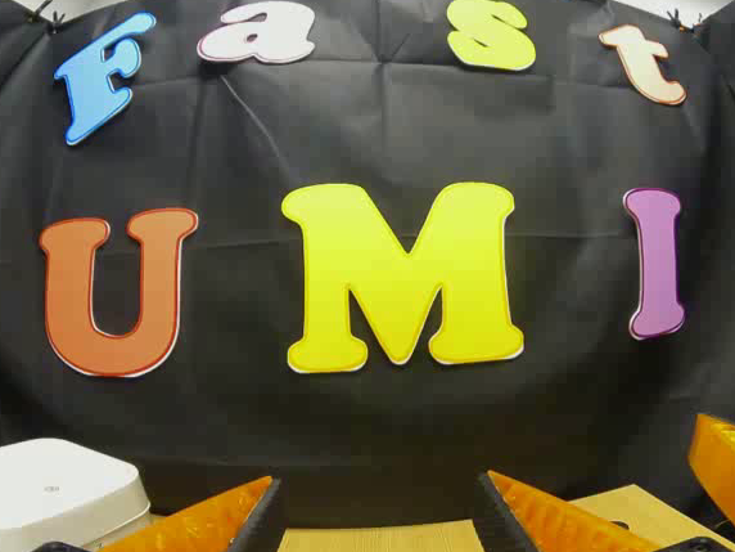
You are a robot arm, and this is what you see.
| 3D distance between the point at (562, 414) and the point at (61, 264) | 920 mm |
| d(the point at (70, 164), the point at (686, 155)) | 1241 mm |
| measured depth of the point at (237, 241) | 610 mm |
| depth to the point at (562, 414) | 572 mm |
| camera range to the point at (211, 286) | 601 mm |
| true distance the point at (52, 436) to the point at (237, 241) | 572 mm |
